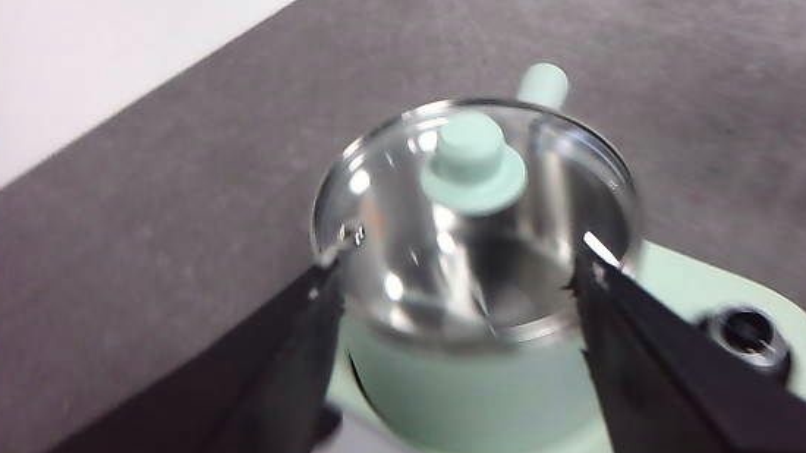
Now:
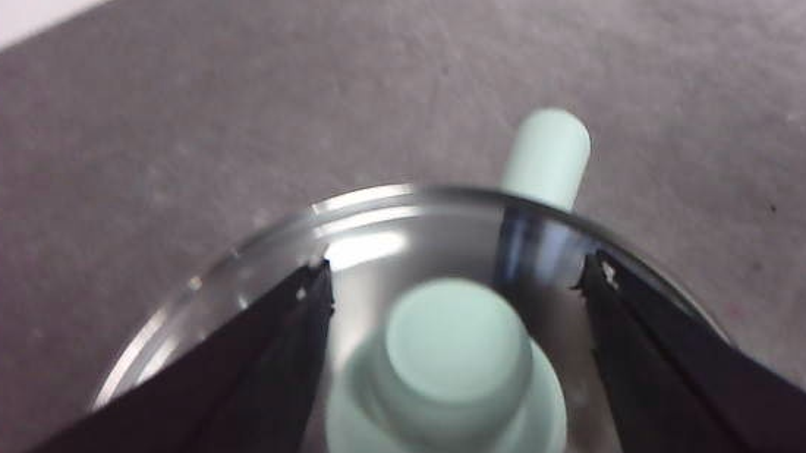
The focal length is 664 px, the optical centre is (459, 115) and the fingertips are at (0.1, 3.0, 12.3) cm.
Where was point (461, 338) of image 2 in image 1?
[474, 133]
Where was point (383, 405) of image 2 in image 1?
[444, 164]
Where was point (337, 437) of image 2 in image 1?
[427, 186]
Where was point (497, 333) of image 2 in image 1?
[490, 131]
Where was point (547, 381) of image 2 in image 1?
[517, 158]
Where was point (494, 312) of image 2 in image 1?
[488, 124]
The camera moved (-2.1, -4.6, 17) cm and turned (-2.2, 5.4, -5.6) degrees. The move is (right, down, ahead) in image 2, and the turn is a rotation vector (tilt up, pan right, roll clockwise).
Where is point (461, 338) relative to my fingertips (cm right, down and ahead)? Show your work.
In image 1: (474, 133)
Lens distortion: small
Without the rotation = (474, 133) rotated by (2.2, -5.4, 5.6) degrees = (411, 106)
Parallax in y = 106 − 338 = -232 px
Pixels from centre = 106 − 115 = -9 px
Depth = (focal length × move down − pixels from centre × move ahead) / parallax = (664 × (-4.6) − (-9) × 17) / (-232) = (-3054.4 − (-153)) / (-232) = -2901.4 / (-232) = 12.5 cm
Right of the camera = (x − centre x) × depth / focal length = (461 − 459) × 12.5 / 664 = 0.0 cm
Down from the camera = (y − centre y) × depth / focal length = (338 − 115) × 12.5 / 664 = 4.2 cm
Offset = (right, down, depth) − fingertips = (0.0, 4.2, 12.5) − (0.1, 3.0, 12.3) = (-0.1, 1.2, 0.2) cm
Between the fingers? maybe
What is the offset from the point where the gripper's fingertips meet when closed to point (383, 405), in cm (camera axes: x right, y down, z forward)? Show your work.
In image 1: (444, 164)
Lens distortion: small
Without the rotation = (444, 164) rotated by (2.2, -5.4, 5.6) degrees = (378, 134)
Parallax in y = 134 − 405 = -271 px
Pixels from centre = 134 − 115 = 19 px
Depth = (focal length × move down − pixels from centre × move ahead) / parallax = (664 × (-4.6) − 19 × 17) / (-271) = (-3054.4 − 323) / (-271) = -3377.4 / (-271) = 12.5 cm
Right of the camera = (x − centre x) × depth / focal length = (383 − 459) × 12.5 / 664 = -1.4 cm
Down from the camera = (y − centre y) × depth / focal length = (405 − 115) × 12.5 / 664 = 5.5 cm
Offset = (right, down, depth) − fingertips = (-1.4, 5.5, 12.5) − (0.1, 3.0, 12.3) = (-1.5, 2.5, 0.2) cm
Between the fingers? no
